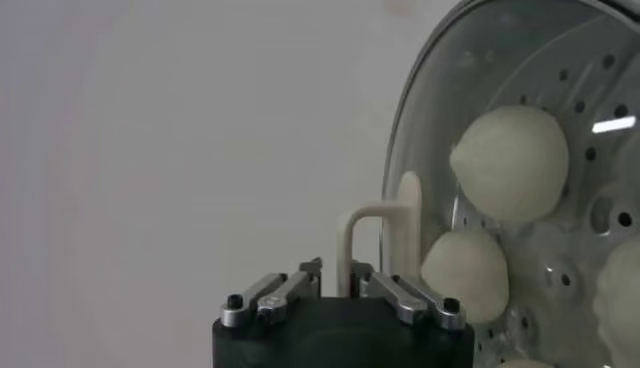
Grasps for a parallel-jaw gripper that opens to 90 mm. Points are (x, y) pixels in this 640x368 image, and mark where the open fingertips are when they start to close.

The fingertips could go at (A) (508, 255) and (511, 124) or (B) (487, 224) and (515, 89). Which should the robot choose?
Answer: B

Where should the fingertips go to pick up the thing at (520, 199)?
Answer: [[481, 217], [541, 97]]

